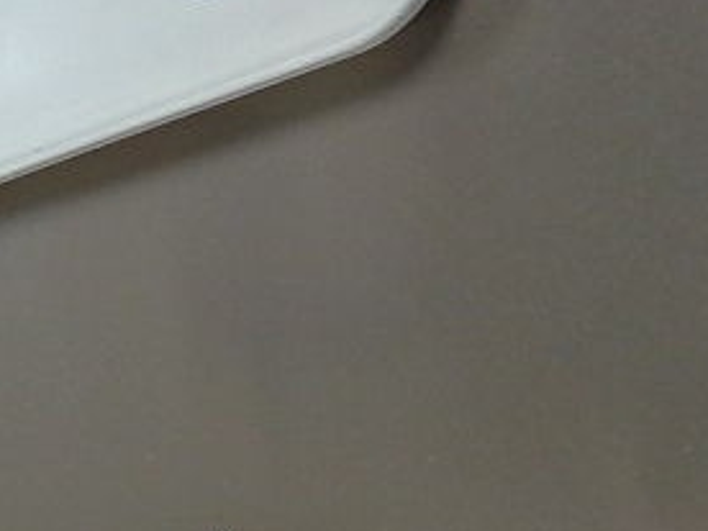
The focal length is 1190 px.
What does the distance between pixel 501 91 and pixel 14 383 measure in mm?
180

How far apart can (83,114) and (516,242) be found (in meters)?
0.145

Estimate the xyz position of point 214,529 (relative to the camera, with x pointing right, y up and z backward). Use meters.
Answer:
(-0.038, -0.072, -0.324)

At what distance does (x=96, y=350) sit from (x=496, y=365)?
12.8cm

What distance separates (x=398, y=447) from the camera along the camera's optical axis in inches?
11.68

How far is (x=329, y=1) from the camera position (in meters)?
0.311

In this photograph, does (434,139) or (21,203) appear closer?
(434,139)

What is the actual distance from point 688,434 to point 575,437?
0.025 metres

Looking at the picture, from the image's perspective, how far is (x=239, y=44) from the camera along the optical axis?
1.068 ft

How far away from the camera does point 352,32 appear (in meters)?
0.302

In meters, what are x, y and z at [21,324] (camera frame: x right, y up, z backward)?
(-0.104, -0.018, -0.365)

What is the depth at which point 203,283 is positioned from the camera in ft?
1.083

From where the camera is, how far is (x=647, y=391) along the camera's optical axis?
26.6 centimetres

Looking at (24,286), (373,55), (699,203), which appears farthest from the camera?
(24,286)

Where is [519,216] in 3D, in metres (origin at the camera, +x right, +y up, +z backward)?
(0.039, 0.012, -0.284)

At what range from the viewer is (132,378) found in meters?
0.341

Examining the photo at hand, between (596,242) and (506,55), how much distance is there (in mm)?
51

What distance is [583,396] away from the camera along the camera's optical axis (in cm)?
27.4

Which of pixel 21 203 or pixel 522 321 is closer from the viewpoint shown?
pixel 522 321

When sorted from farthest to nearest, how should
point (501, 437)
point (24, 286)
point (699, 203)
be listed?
point (24, 286), point (501, 437), point (699, 203)

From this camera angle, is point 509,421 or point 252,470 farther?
point 252,470

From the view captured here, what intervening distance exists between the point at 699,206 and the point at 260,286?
0.384 feet

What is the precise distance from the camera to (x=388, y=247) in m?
0.301
